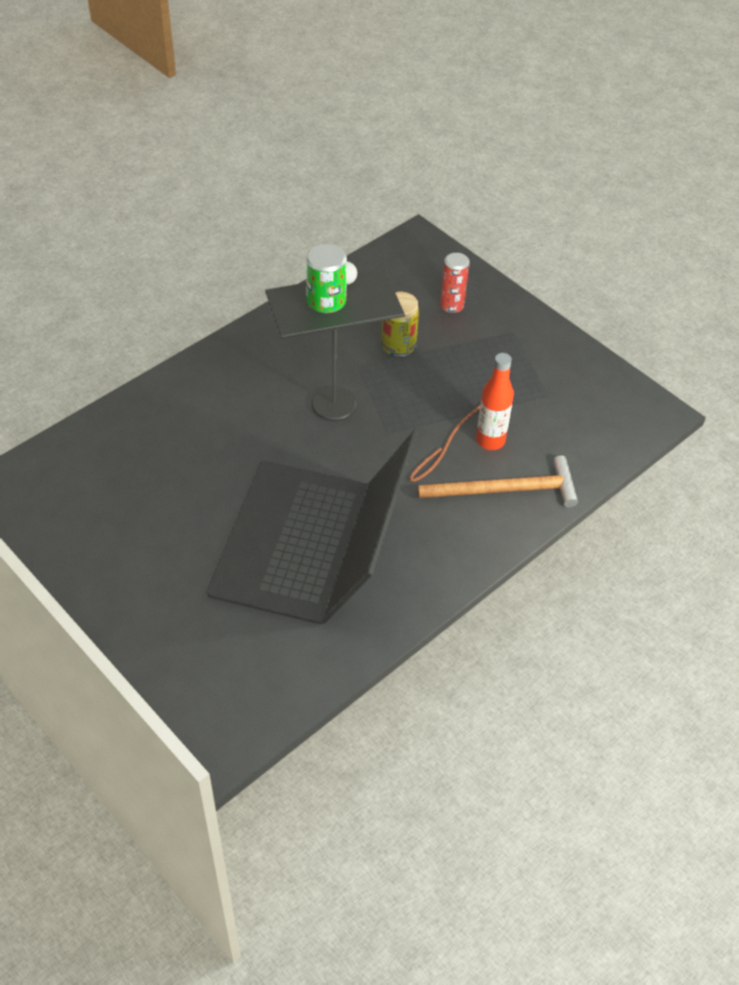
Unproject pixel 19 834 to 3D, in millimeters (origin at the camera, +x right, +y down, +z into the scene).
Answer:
(-775, 758, 2698)

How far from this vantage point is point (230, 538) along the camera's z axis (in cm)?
229.6

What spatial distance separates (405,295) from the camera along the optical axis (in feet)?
8.391

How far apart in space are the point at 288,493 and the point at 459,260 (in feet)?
2.177

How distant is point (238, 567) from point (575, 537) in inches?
50.00

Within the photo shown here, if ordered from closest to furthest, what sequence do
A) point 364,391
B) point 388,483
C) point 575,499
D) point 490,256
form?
point 388,483 < point 575,499 < point 364,391 < point 490,256

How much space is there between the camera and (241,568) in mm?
2255

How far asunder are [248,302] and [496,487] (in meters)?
1.636

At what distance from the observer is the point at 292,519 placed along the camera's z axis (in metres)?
2.327

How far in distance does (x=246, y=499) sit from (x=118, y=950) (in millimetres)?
1006

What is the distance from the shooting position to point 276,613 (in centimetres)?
220.5

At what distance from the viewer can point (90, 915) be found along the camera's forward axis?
8.502ft

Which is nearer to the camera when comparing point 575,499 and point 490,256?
point 575,499

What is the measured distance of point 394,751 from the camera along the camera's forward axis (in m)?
2.846

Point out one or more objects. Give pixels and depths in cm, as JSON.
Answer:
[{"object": "bottle", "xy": [496, 406], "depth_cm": 236.4}]

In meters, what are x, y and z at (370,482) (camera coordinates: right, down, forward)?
(0.003, -0.020, 2.366)

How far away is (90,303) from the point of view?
3754mm

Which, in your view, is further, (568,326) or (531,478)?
(568,326)
